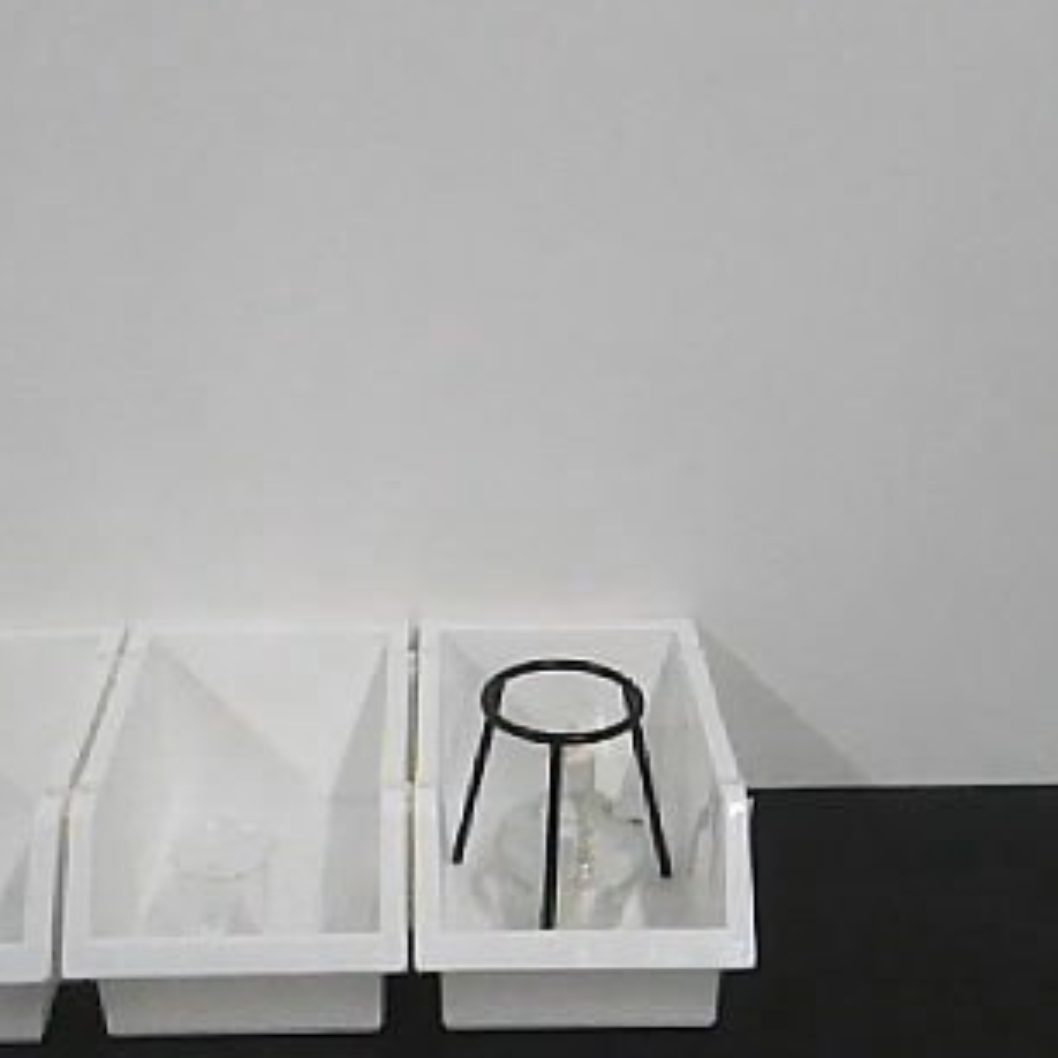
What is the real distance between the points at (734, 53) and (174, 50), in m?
0.272
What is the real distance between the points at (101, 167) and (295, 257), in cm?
10.4
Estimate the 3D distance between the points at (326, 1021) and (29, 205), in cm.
42.7
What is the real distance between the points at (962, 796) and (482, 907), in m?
0.300
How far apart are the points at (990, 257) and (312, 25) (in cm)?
36.3
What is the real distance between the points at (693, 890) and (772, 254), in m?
0.333
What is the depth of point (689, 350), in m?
0.888
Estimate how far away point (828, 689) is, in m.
0.970
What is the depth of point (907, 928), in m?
0.887
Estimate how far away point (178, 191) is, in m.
0.849
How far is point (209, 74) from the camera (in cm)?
82.6
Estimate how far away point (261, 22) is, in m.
0.817
